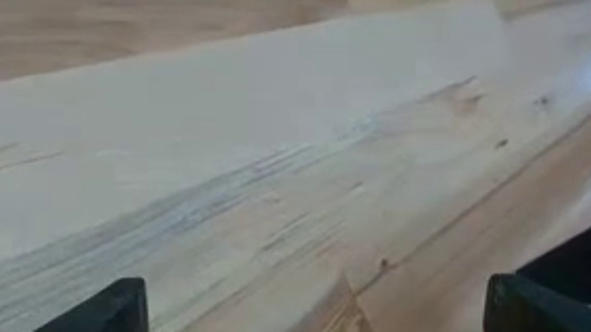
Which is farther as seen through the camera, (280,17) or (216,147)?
(280,17)

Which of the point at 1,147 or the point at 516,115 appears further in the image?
the point at 516,115

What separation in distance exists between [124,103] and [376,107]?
0.126m

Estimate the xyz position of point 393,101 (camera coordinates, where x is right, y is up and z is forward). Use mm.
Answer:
(42, 28, 302)

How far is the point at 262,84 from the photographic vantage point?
24.4 cm

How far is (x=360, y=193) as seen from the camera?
261 mm

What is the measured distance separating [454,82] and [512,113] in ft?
0.179

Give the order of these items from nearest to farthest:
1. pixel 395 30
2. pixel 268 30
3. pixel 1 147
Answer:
pixel 1 147 < pixel 268 30 < pixel 395 30

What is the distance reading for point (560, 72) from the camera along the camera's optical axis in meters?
0.460

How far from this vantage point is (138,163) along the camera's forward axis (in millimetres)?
194

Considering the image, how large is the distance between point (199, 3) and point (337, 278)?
0.352 feet

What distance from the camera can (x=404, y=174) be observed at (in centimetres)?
28.7

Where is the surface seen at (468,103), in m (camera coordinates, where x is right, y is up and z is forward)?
(0.087, 0.032, 0.352)

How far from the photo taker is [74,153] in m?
0.180

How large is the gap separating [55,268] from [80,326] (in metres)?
0.086

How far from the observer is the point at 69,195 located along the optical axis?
174 millimetres

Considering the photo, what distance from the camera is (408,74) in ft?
1.051

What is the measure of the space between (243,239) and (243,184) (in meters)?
0.019

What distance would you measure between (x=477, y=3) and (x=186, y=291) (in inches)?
11.25

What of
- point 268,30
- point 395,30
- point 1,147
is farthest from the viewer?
point 395,30

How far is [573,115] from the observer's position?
0.447 metres

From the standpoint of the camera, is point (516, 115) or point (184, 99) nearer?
point (184, 99)

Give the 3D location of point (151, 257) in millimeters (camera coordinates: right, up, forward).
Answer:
(-40, -25, 185)
